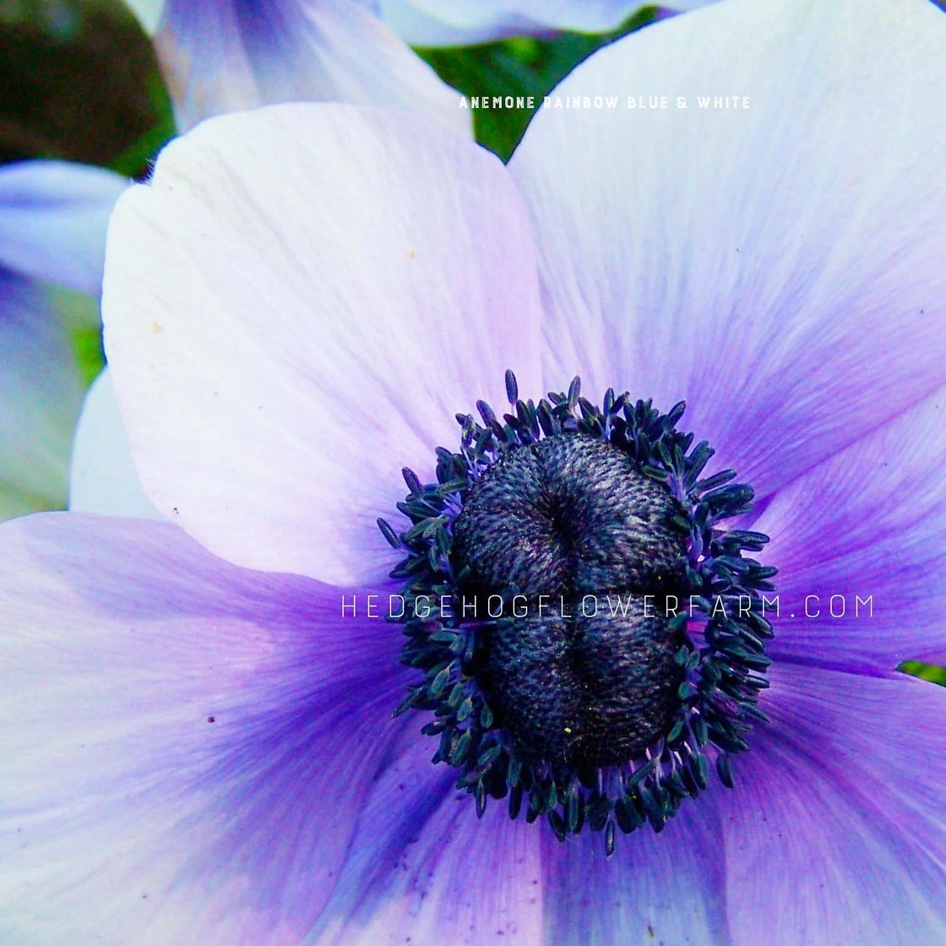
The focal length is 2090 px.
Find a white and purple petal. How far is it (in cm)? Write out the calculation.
Position in the image: (312, 325)
Opposite edges: (205, 545), (414, 120)
Apparent size = sqrt((414 - 205)**2 + (545 - 120)**2) = 474 px
True size ~ 3.1 cm
Distance from the camera = focal length * true size / apparent size = 2090 * 3.1 / 474 = 13.7 cm
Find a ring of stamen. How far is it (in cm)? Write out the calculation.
Position in the image: (558, 655)
Opposite edges: (510, 372), (613, 845)
Apparent size = sqrt((613 - 510)**2 + (845 - 372)**2) = 484 px
True size ~ 3.1 cm
Distance from the camera = focal length * true size / apparent size = 2090 * 3.1 / 484 = 13.4 cm
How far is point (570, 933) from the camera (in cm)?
14.9
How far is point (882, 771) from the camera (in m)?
0.139
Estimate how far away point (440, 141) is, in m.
0.138
